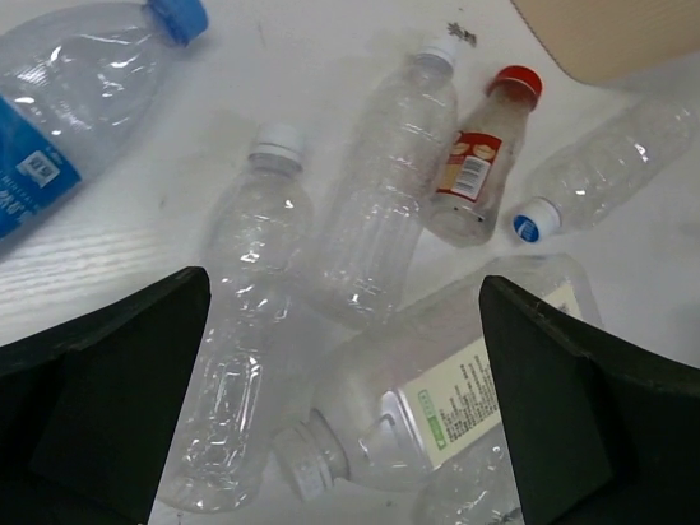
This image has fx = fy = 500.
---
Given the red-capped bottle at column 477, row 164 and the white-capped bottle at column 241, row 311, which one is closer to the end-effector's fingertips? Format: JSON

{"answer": "white-capped bottle"}

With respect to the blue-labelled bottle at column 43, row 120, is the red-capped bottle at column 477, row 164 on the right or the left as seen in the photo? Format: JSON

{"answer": "right"}

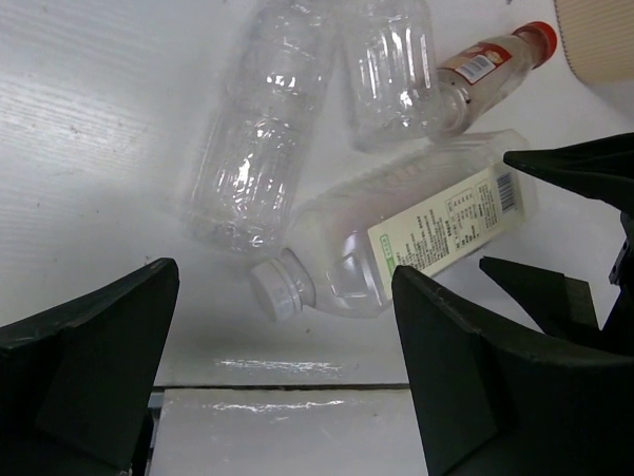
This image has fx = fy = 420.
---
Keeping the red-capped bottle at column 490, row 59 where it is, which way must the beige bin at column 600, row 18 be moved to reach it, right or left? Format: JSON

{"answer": "left"}

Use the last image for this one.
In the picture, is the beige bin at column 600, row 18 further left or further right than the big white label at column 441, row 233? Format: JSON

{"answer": "right"}

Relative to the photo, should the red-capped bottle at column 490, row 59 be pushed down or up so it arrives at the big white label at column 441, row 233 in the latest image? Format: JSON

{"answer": "down"}

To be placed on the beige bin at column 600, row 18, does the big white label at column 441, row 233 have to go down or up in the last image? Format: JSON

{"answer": "up"}

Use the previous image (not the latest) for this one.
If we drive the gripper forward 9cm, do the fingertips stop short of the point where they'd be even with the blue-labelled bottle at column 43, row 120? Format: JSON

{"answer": true}

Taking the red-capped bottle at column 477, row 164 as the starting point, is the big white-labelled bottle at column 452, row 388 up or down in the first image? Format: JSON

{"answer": "down"}

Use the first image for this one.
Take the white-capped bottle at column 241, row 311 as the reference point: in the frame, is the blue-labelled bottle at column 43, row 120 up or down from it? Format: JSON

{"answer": "up"}

